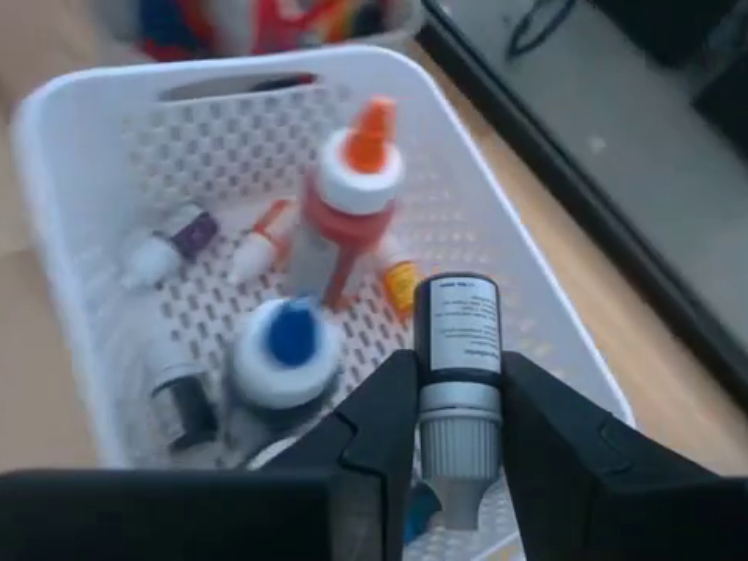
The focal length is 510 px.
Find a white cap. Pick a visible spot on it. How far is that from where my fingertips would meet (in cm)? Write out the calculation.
Where the fingertips would meet: pixel (465, 369), depth: about 10.9 cm
White cap: pixel (151, 264), depth: about 21.6 cm
Forward = object depth - fingertip depth = 21.6 - 10.9 = 10.7 cm
Right of the fingertips: about -12.4 cm
Down from the fingertips: about -2.7 cm
Straight-line distance = sqrt(forward^2 + right^2 + down^2) = sqrt(10.7^2 + (-12.4)^2 + (-2.7)^2) = 16.6 cm
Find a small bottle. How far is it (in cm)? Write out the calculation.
Position in the image: (352, 189)
Opposite edges: (309, 188), (391, 213)
Size in pixels = sqrt((391 - 309)^2 + (213 - 188)^2) = 86 px
Physical size: about 3.0 cm
Distance = focal length * physical size / size in pixels = 510 * 3.0 / 86 = 17.8 cm
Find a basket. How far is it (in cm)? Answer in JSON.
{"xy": [148, 137], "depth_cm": 19.1}
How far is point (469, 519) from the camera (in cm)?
8.9
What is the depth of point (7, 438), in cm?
18.4
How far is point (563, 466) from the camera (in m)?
0.07
